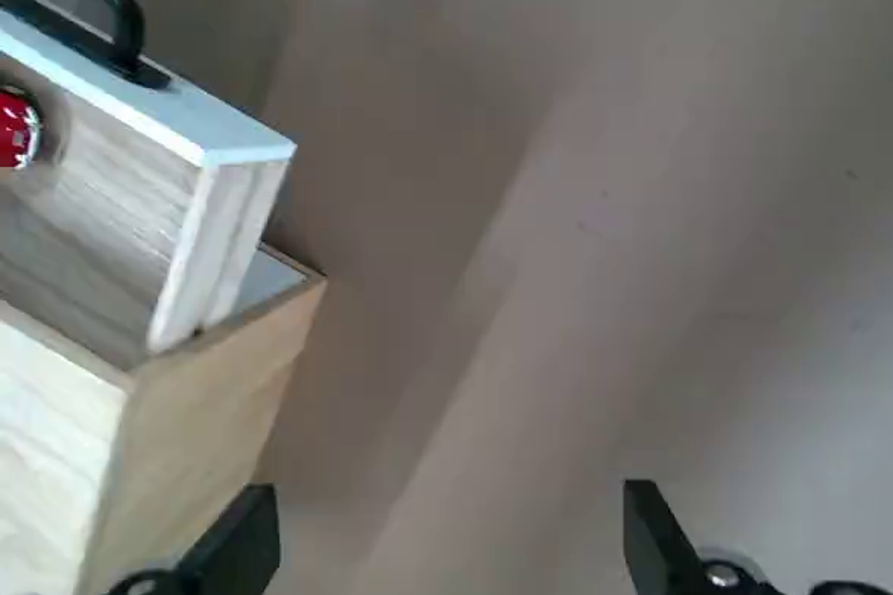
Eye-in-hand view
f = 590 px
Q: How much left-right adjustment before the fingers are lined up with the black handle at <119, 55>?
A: 7.1 in left.
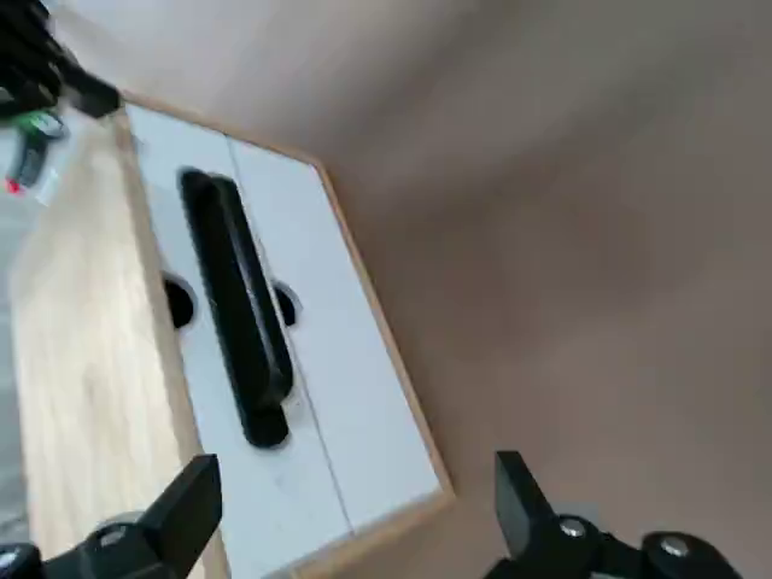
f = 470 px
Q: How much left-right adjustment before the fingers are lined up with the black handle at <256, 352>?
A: 2.7 in left.
